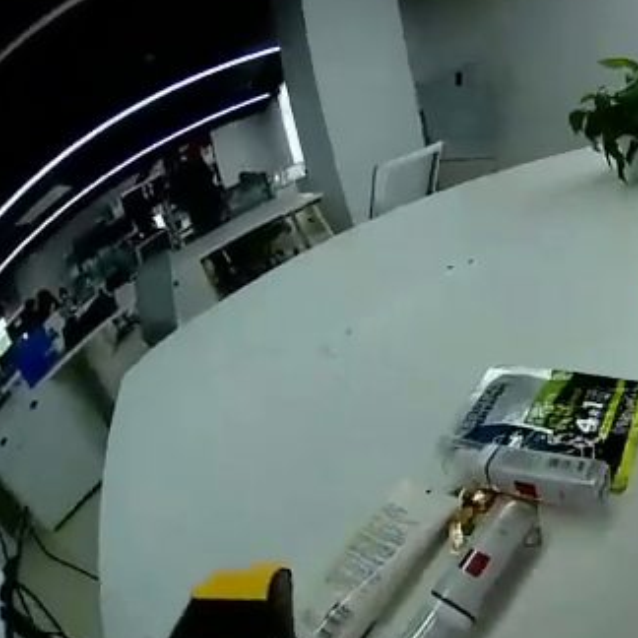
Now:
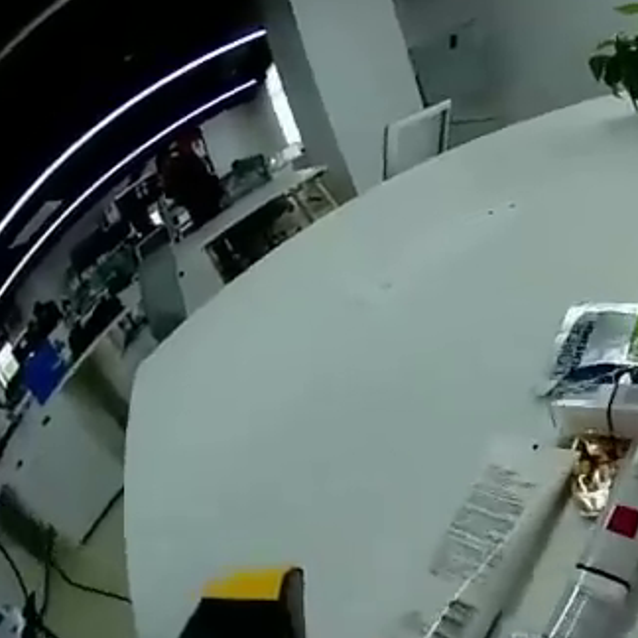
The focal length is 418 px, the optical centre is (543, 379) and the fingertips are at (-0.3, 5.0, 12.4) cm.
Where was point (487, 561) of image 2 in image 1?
[369, 579]
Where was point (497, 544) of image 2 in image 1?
[378, 566]
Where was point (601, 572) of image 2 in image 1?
[451, 603]
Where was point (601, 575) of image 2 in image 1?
[451, 606]
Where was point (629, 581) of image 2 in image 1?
[473, 614]
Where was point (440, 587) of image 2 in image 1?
[330, 594]
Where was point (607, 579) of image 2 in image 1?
[455, 610]
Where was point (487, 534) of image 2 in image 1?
[372, 557]
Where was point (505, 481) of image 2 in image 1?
[395, 517]
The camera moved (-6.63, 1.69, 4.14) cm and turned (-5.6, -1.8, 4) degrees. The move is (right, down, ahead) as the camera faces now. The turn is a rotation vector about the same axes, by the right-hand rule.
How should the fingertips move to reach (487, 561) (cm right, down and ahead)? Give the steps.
Same point in image 1: (369, 579)
Lens distortion: too large to triangulate
Depth ≈ 20.0 cm
Right of the camera ≈ -2.9 cm
Down from the camera ≈ 9.4 cm
From the fingertips = (right, down, depth) − fingertips = (-2.9, 9.4, 20.0) − (-0.3, 5.0, 12.4) = (-2.6, 4.4, 7.6) cm
Would closing now pinch that exact spot? no
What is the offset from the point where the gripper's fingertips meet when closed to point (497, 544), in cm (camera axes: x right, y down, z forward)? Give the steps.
Same point in image 1: (378, 566)
Lens distortion: too large to triangulate
Depth ≈ 20.8 cm
Right of the camera ≈ -2.4 cm
Down from the camera ≈ 8.7 cm
From the fingertips = (right, down, depth) − fingertips = (-2.4, 8.7, 20.8) − (-0.3, 5.0, 12.4) = (-2.1, 3.7, 8.4) cm
Would closing now pinch that exact spot? no
